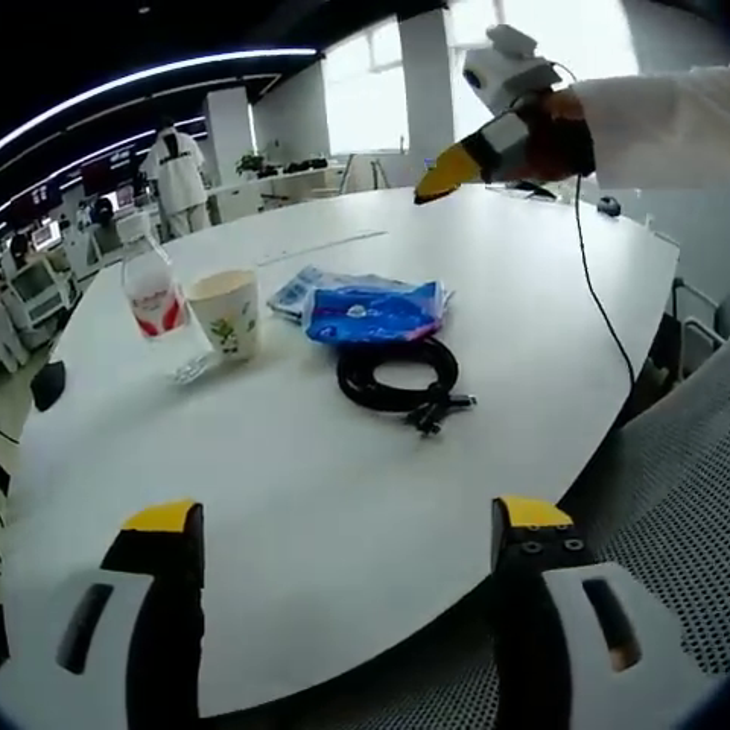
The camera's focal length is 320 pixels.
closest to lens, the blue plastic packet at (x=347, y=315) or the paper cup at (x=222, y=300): the paper cup
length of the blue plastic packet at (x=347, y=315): 13.7 cm
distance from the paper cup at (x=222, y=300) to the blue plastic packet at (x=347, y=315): 12.3 cm
